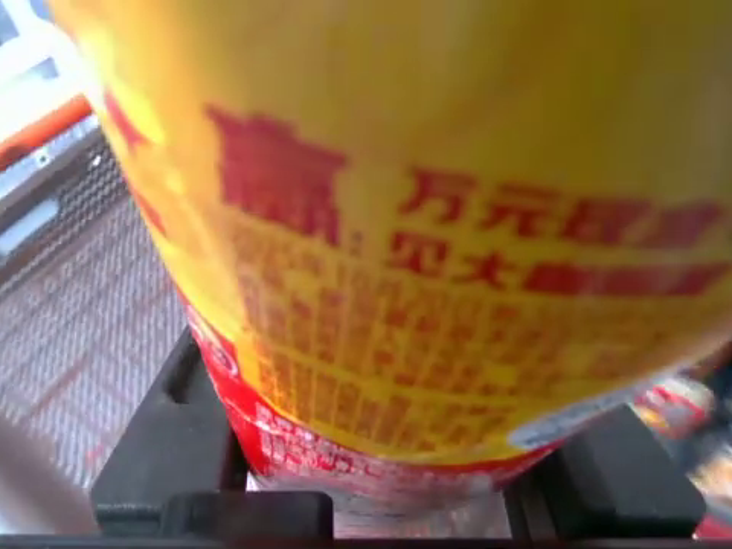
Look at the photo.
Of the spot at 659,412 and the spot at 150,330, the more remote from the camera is the spot at 659,412.
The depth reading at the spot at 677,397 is 653 mm.
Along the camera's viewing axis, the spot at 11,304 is 447 mm out.
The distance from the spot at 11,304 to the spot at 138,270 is 119 mm.
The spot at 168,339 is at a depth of 444 mm.
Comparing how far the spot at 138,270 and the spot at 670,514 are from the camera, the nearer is the spot at 670,514.
